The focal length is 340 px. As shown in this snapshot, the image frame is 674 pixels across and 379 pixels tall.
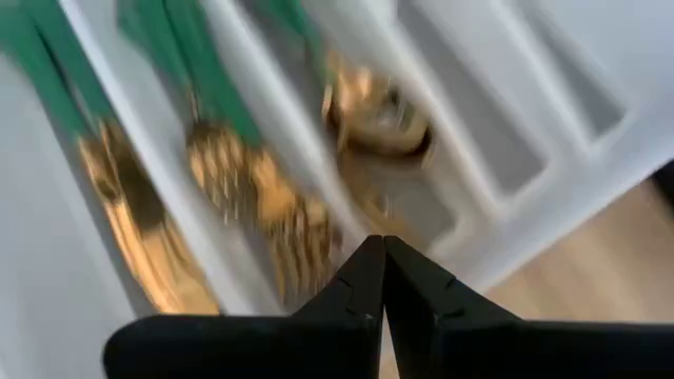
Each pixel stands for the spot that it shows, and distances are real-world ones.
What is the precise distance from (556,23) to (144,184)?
0.231m

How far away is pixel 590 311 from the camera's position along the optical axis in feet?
0.520

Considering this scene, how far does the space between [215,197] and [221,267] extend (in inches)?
1.21

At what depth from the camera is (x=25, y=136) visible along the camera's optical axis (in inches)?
5.92

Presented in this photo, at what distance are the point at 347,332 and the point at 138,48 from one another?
7.46 inches

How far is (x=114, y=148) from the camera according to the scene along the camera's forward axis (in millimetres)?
155

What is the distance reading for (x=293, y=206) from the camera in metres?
0.146

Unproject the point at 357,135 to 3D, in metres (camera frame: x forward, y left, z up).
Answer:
(0.147, -0.008, 0.025)

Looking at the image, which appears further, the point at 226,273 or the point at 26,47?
the point at 26,47

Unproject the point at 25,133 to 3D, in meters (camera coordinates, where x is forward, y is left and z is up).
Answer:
(0.151, 0.141, 0.027)

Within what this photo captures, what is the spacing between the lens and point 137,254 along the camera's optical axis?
0.143 m

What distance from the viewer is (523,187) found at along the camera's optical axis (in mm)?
164

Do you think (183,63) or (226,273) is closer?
(226,273)

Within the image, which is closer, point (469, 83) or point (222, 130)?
point (222, 130)

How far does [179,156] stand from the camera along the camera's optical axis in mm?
154

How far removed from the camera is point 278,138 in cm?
15.9

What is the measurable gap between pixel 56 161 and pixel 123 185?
35 mm

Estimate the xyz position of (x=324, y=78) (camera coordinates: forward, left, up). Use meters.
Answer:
(0.160, 0.007, 0.054)

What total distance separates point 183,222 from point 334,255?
65 mm

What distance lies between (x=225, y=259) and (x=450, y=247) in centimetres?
9.8

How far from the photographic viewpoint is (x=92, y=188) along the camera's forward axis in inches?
6.03
